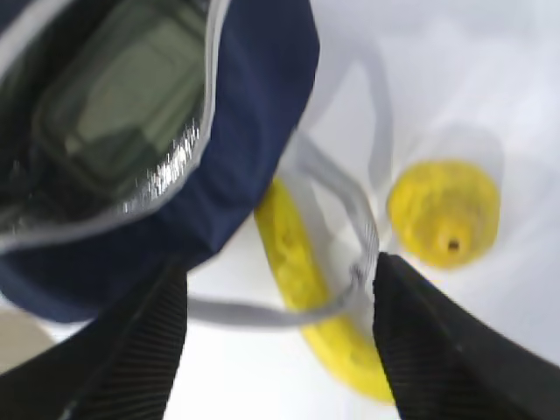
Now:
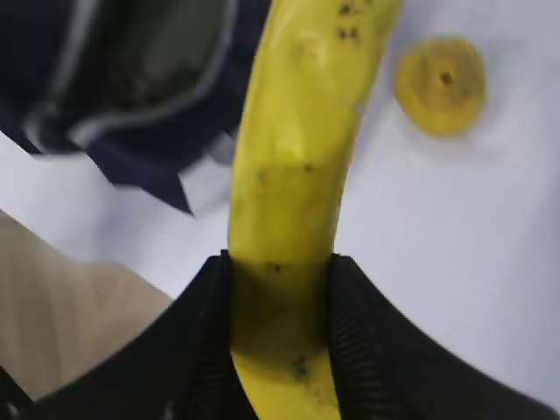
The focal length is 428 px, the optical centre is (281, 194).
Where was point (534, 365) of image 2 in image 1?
out of view
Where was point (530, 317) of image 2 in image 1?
out of view
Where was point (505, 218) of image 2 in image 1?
out of view
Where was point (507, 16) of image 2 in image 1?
out of view
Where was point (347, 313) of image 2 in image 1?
on the gripper
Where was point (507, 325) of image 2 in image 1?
out of view
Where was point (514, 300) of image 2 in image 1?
out of view
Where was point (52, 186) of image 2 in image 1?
out of view
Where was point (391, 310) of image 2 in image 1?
on the gripper
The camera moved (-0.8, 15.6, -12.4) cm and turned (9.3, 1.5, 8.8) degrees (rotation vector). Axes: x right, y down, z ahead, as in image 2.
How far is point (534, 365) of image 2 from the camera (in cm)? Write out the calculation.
Match in image 1: out of view, so can't triangulate
Depth ≈ 32.7 cm
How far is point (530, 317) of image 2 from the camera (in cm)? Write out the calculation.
Match in image 1: out of view, so can't triangulate
Depth ≈ 33.4 cm
